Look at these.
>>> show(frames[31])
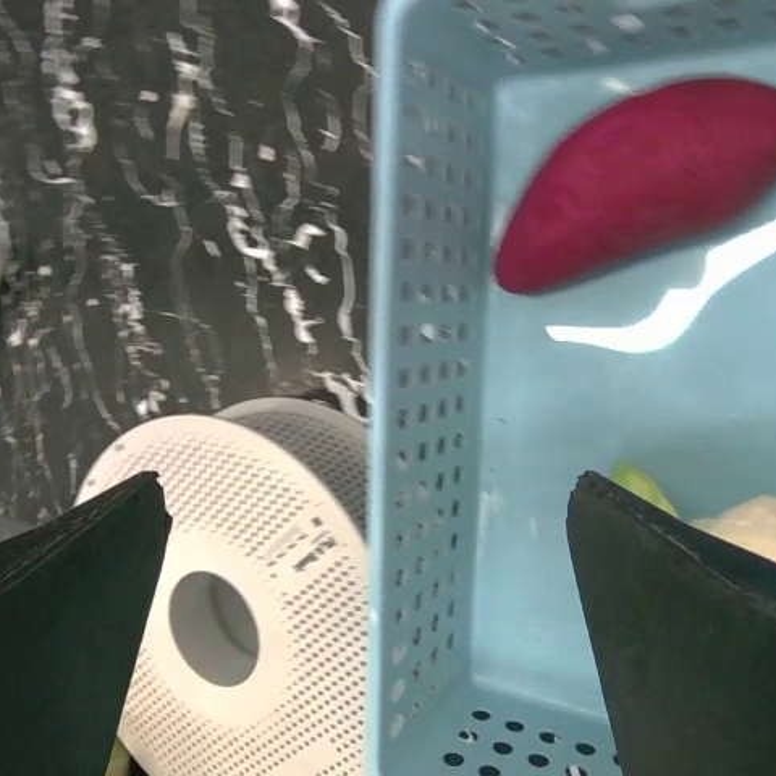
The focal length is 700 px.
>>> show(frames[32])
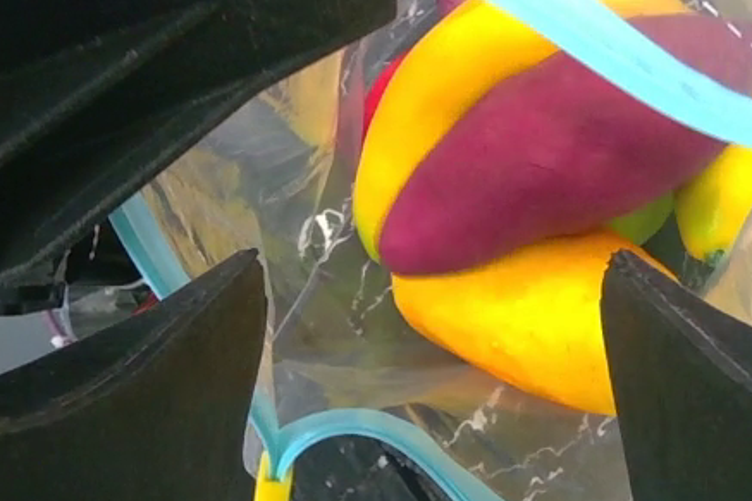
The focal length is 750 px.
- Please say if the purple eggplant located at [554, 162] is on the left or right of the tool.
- Right
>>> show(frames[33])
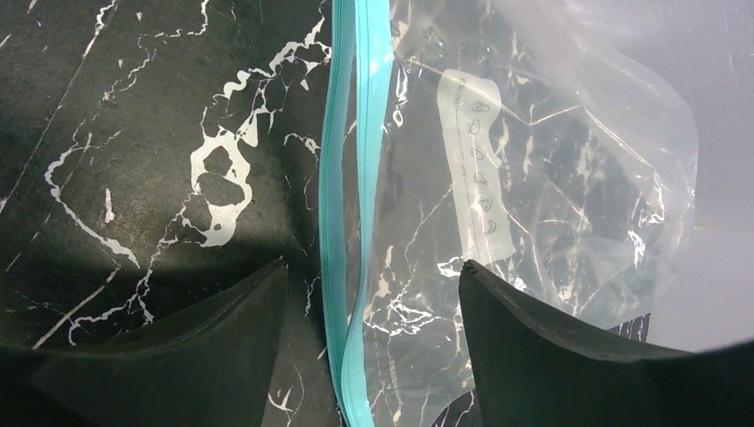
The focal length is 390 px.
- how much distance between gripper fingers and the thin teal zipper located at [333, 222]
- 0.027 m
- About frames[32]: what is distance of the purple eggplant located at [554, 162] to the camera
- 0.189 m
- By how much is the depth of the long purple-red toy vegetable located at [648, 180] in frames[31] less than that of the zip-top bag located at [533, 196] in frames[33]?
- 0.066 m
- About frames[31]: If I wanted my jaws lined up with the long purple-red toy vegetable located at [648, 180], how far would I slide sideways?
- Right 0.091 m
